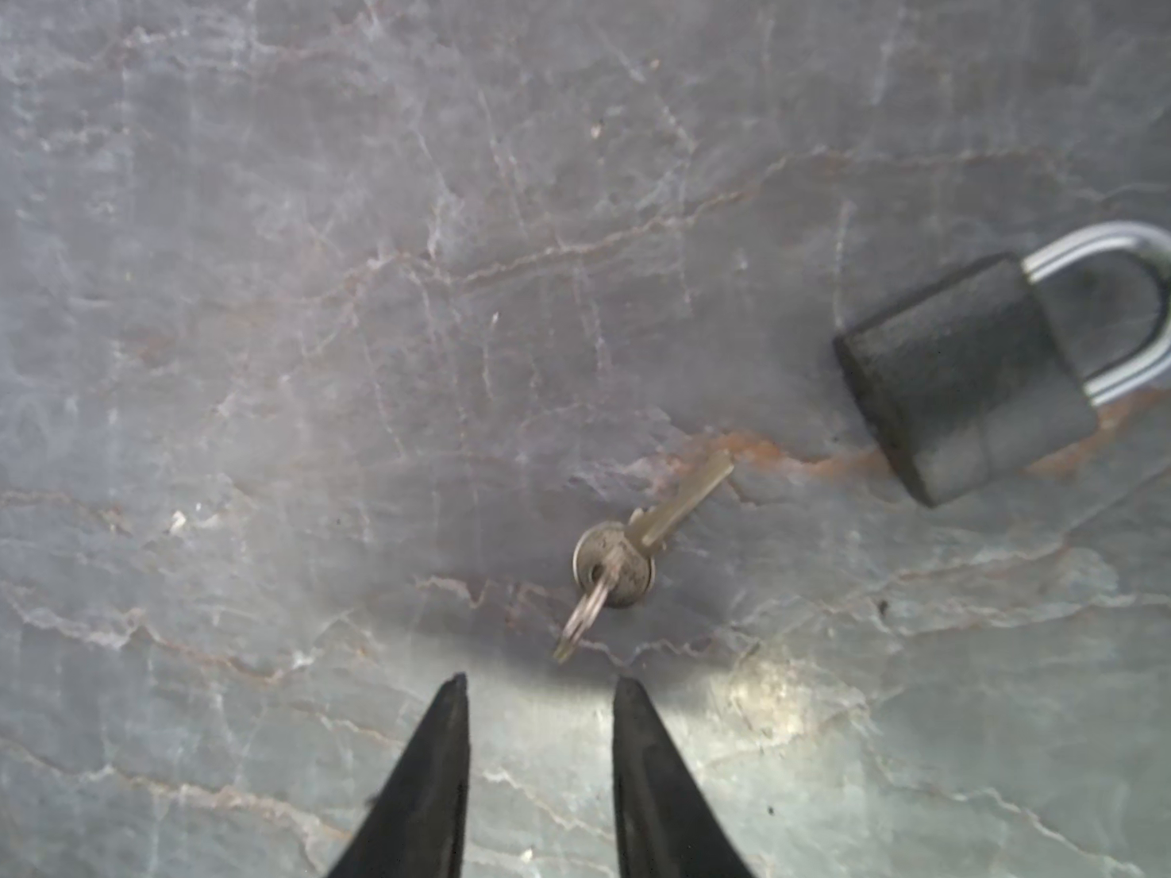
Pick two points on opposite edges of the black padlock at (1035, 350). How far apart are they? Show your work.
Actual size ~ 3.2 cm
Edges: (989, 256), (1080, 439)
Size in the image = sqrt((1080 - 989)**2 + (439 - 256)**2) = 204 px
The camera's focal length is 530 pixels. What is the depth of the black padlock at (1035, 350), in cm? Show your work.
Distance from the camera = focal length * actual size / size in the image = 530 * 3.2 / 204 = 8.3 cm
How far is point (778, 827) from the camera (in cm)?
11.4
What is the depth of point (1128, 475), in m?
0.096
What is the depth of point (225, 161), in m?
0.120
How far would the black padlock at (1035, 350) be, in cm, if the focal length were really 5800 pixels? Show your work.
Distance from the camera = focal length * actual size / size in the image = 5800 * 3.2 / 204 = 91.0 cm
